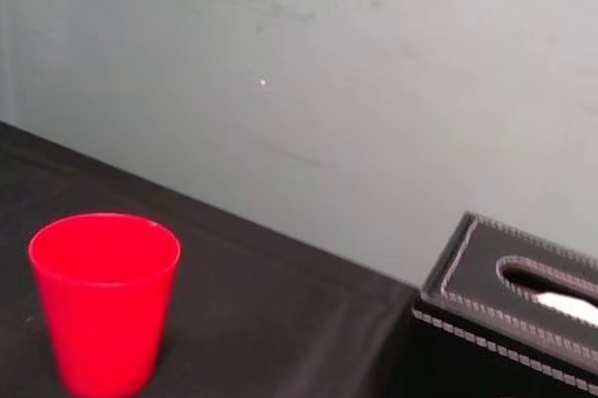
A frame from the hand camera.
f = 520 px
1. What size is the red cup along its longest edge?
Approx. 3.7 inches.
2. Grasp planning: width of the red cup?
Approx. 2.3 inches.
